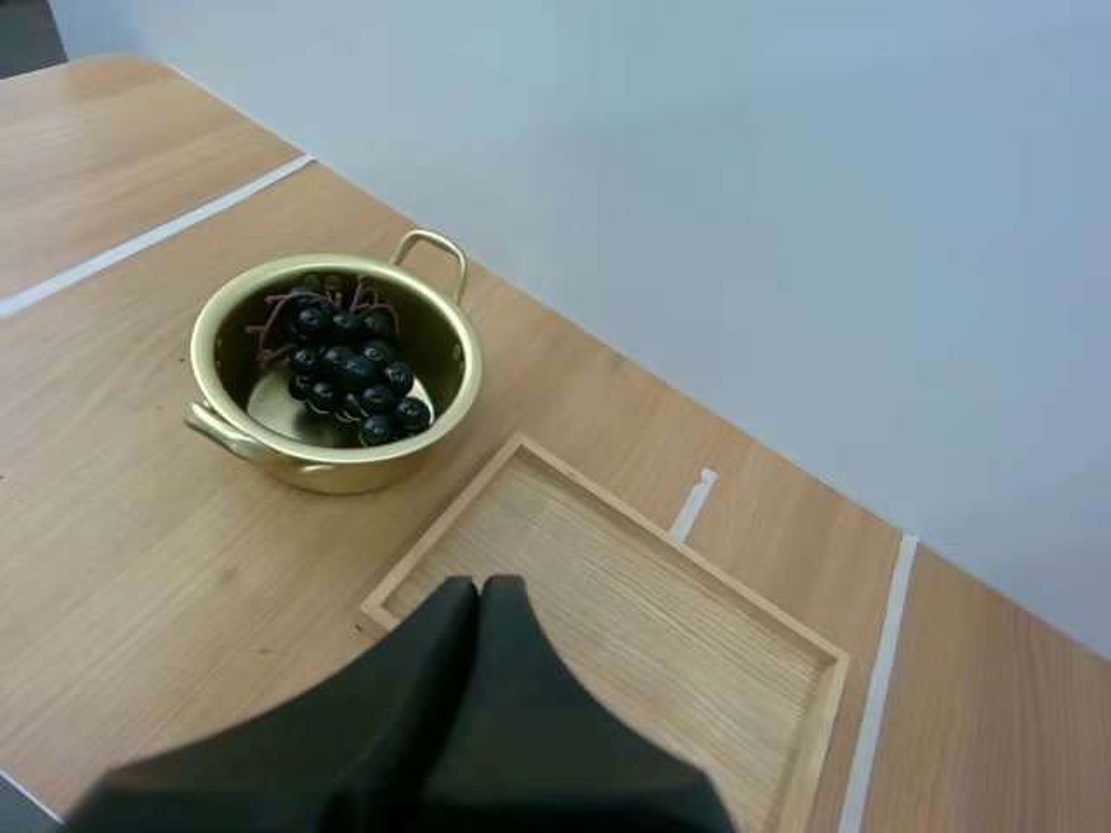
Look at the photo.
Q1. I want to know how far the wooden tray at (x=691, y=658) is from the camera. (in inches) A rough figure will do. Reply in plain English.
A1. Looking through the camera, the wooden tray at (x=691, y=658) is about 16in away.

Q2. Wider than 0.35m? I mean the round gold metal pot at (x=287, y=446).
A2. No

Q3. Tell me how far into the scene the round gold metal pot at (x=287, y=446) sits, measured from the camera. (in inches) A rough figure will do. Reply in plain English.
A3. From the lens, the round gold metal pot at (x=287, y=446) is about 13in away.

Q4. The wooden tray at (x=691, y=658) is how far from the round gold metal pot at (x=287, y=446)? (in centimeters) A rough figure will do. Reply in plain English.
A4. Measured point to point, the round gold metal pot at (x=287, y=446) and the wooden tray at (x=691, y=658) are 27cm apart.

